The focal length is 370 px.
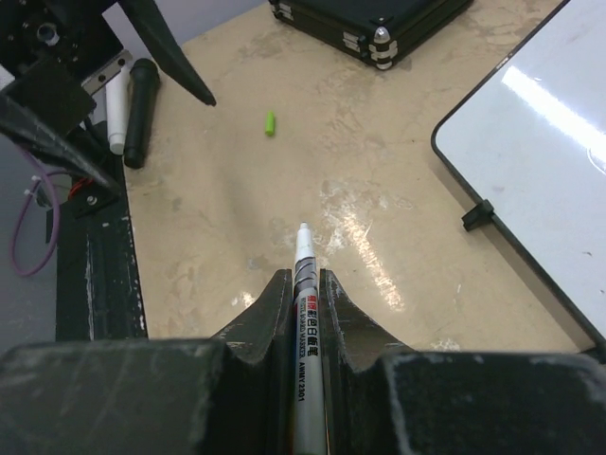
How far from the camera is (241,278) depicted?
42.9 centimetres

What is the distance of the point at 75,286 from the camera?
0.472 m

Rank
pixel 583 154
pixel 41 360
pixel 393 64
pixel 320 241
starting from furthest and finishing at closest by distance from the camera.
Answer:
pixel 393 64, pixel 320 241, pixel 583 154, pixel 41 360

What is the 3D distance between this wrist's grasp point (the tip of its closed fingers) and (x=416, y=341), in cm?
23.8

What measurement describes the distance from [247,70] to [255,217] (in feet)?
1.011

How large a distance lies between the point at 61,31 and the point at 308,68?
1.345 ft

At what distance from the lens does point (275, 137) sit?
532 mm

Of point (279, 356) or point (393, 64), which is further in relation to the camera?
point (393, 64)

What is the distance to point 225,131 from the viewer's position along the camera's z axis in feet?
1.857

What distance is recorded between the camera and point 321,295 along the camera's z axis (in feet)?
0.377

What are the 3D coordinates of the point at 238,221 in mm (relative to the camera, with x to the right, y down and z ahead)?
(-92, -15, 473)

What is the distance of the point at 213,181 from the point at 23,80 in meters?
0.289

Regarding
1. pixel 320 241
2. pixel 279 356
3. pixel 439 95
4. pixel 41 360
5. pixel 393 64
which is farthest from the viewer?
pixel 393 64

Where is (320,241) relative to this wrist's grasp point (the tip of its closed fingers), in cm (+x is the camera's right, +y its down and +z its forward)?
(1.3, -0.9, 27.9)

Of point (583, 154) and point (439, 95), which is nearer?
point (583, 154)

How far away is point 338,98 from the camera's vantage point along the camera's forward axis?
1.778ft

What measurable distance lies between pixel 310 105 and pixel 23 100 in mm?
375

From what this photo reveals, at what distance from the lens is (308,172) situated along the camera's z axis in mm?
486

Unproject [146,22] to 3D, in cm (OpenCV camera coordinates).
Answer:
(-11.0, -14.2, 24.7)

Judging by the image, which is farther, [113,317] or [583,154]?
[113,317]

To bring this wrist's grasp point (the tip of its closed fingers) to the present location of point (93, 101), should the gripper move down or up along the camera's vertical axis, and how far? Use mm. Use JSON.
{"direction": "up", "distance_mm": 117}

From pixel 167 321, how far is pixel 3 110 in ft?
0.872

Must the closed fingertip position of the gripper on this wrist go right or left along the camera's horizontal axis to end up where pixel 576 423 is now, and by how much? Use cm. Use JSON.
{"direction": "right", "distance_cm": 2.3}

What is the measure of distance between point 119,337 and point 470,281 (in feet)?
1.311

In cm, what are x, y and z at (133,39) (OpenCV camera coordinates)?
(-34.7, -37.9, 72.1)

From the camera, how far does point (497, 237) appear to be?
37.8 centimetres

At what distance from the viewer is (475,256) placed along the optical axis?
0.374 m
